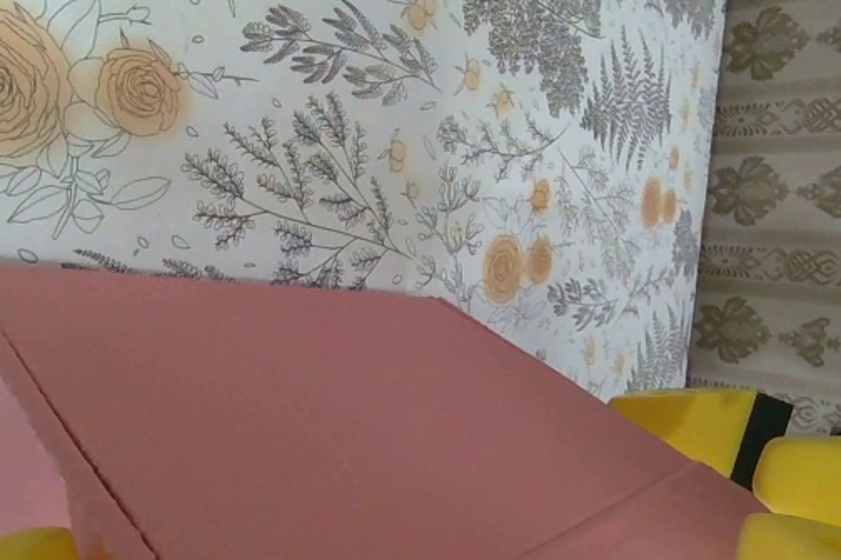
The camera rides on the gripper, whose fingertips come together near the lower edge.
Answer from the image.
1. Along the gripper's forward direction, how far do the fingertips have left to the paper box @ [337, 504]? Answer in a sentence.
To be level with the paper box, the gripper must still advance 2.1 centimeters.
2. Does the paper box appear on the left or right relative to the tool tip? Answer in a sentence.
Compared with the jaws, the paper box is off to the left.
